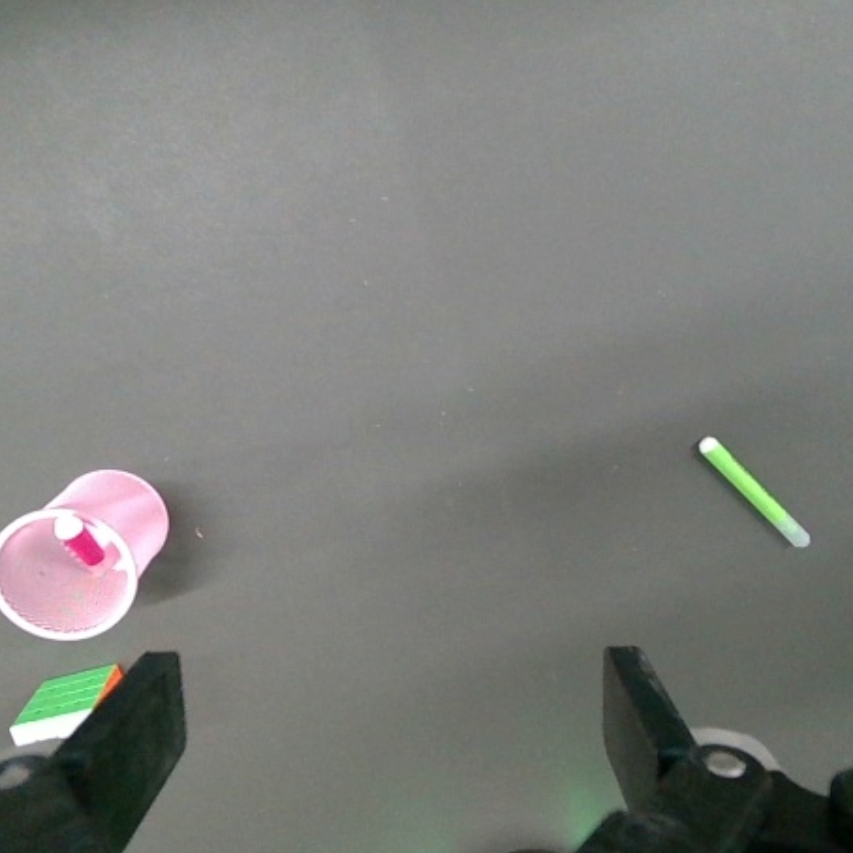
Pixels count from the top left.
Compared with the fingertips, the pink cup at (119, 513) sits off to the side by 20.6 centimeters to the left.
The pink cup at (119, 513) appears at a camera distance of 48.5 centimeters.
